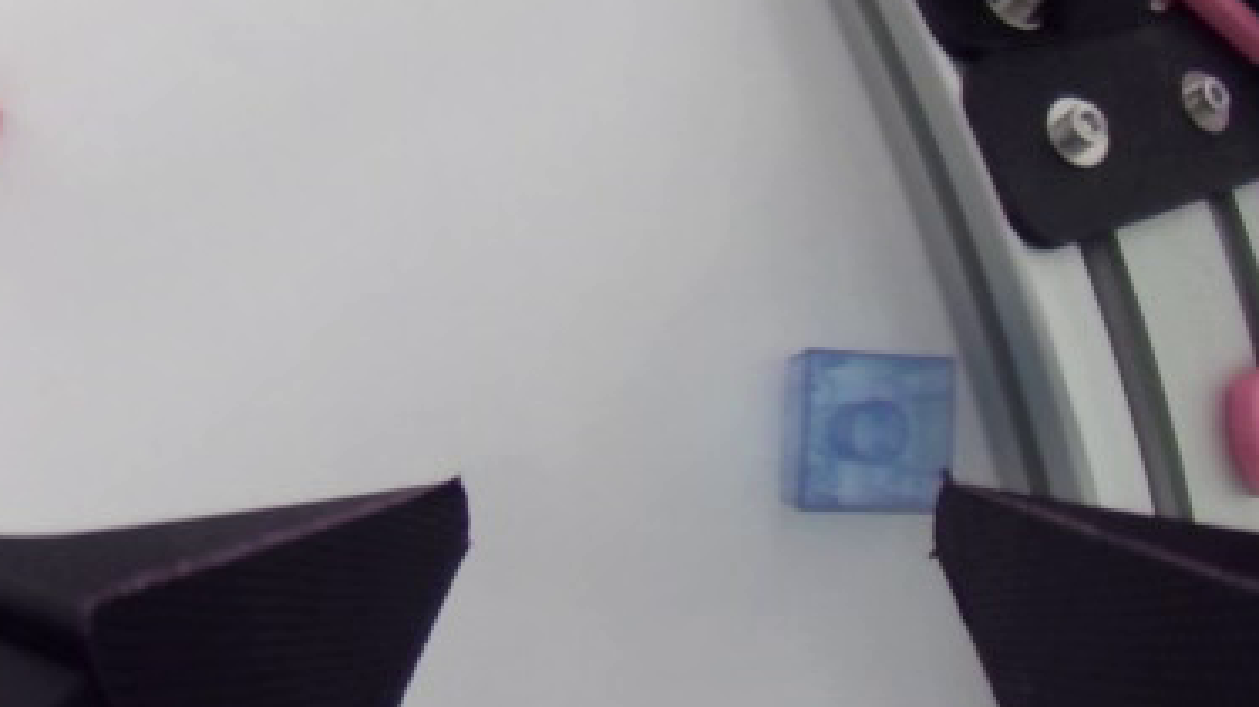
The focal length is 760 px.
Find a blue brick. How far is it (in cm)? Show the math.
Position in the image: (870, 429)
Edges: (786, 430), (950, 430)
Apparent span = 950 - 786 = 164 px
Physical span ~ 3.3 cm
Depth = focal length * physical span / apparent span = 760 * 3.3 / 164 = 15.3 cm
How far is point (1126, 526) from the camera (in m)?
0.066
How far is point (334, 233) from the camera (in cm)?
16.3
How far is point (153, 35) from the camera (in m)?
0.167
